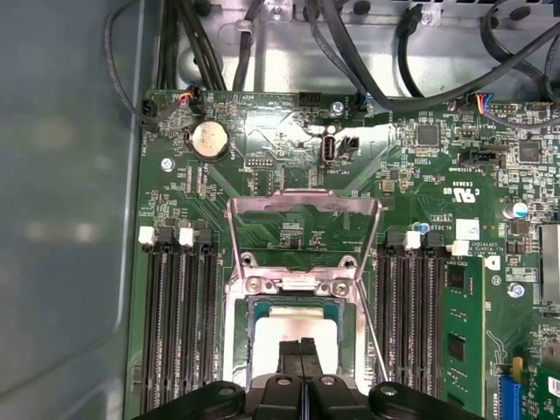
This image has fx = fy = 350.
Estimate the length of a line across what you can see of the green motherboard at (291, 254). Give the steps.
True size ~ 22.4 cm
Opposite edges: (135, 254), (541, 256)
Size in the image = sqrt((541 - 135)**2 + (256 - 254)**2) = 406 px
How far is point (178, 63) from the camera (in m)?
0.216
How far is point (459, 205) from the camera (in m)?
0.193
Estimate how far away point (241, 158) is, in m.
0.195
